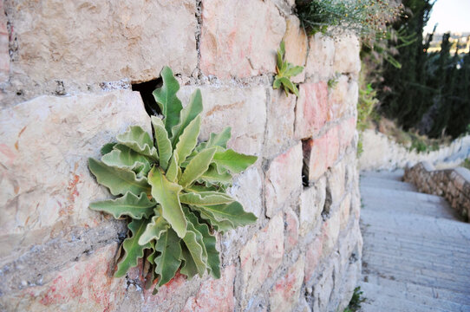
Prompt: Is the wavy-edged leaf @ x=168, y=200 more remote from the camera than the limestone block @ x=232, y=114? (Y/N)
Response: N

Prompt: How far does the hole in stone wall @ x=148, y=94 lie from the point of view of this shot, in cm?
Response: 92.0 cm

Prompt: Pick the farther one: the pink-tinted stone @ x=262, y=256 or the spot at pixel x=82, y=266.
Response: The pink-tinted stone @ x=262, y=256

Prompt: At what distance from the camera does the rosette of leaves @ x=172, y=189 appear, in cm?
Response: 82.9 cm

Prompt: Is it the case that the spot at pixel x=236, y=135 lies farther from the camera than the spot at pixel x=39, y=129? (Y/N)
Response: Y

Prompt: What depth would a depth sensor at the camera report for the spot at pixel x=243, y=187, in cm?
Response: 111.5 cm

